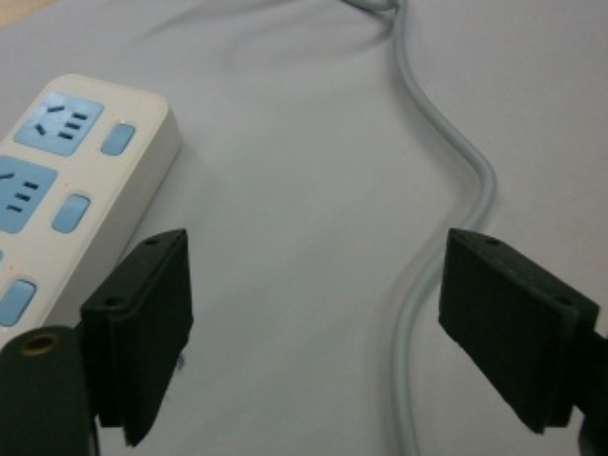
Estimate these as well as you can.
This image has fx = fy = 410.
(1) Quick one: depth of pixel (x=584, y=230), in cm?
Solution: 20.6 centimetres
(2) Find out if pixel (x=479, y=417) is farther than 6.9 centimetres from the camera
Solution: yes
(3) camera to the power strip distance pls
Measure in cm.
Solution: 17.4 centimetres
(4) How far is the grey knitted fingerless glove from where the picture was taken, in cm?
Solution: grey knitted fingerless glove not visible
